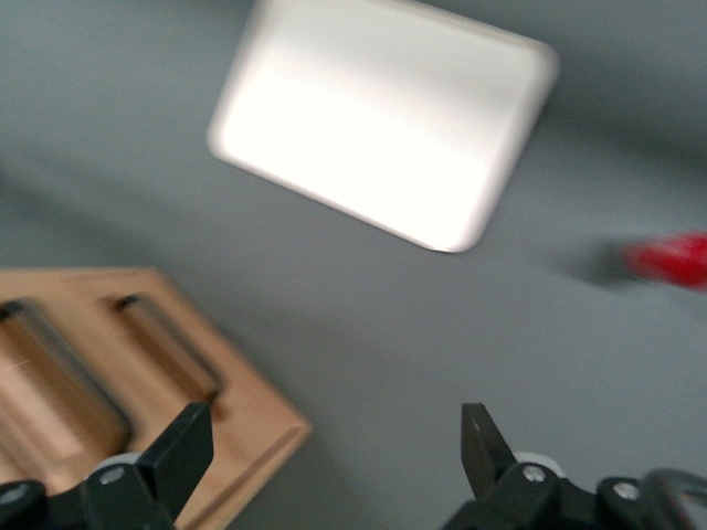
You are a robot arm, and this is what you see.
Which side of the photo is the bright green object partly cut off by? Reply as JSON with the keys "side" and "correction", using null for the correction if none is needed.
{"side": "right", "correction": "The brightly coloured object cut off by the edge is red, not green."}

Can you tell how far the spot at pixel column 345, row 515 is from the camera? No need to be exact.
582 millimetres

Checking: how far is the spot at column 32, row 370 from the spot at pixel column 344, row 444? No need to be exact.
372 millimetres

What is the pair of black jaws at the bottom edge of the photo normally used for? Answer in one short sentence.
They are used for gripping and picking up objects.

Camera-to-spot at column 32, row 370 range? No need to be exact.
364 millimetres

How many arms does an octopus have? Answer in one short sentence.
An octopus has eight arms.

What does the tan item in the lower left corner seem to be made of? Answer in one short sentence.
It seems to be made of wood.

